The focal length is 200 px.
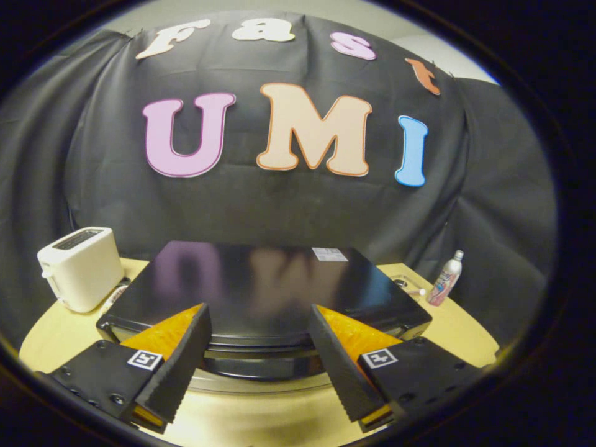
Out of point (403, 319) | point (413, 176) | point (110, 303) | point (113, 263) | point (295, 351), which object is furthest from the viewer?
point (413, 176)

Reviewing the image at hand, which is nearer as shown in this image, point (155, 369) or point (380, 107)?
point (155, 369)

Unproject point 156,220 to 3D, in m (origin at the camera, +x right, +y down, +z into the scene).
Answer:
(-0.448, -0.018, 0.535)

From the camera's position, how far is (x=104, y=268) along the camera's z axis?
301 millimetres

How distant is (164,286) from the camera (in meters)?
0.168

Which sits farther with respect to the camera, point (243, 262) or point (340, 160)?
point (340, 160)

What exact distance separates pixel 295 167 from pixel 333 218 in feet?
0.732

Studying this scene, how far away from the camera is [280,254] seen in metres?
0.292

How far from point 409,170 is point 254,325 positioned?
0.754 metres

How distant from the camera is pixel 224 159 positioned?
52.1 cm

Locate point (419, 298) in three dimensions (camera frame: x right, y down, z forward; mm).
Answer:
(382, 249, 494)

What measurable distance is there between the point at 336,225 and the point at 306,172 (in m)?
0.216

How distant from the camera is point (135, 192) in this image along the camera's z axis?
488mm

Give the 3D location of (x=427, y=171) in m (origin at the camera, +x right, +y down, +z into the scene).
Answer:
(0.531, -0.239, 0.672)

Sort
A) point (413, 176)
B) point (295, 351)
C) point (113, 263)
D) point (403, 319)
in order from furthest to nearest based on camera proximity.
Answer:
1. point (413, 176)
2. point (113, 263)
3. point (403, 319)
4. point (295, 351)

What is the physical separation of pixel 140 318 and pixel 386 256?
31.54 inches

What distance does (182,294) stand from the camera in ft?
0.534

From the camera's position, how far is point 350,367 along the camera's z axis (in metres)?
0.066

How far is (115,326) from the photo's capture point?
9.1 cm

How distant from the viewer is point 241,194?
0.567 meters

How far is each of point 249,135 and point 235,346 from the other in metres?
0.557

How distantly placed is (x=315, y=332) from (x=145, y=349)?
0.110 meters

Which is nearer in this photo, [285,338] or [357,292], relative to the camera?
[285,338]
